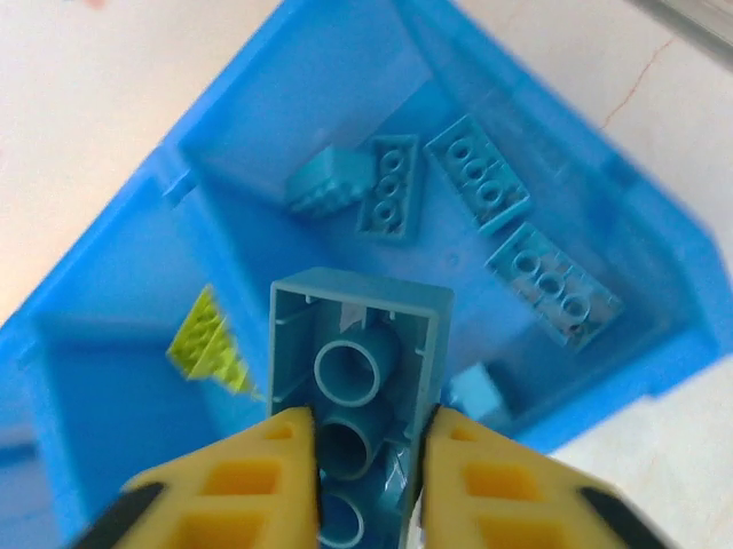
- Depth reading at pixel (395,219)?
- Approx. 27.6 cm.
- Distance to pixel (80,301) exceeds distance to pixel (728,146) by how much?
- Approx. 6.4 cm.
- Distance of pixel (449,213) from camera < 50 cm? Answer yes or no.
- Yes.
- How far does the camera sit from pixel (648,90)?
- Approx. 23.9 cm.
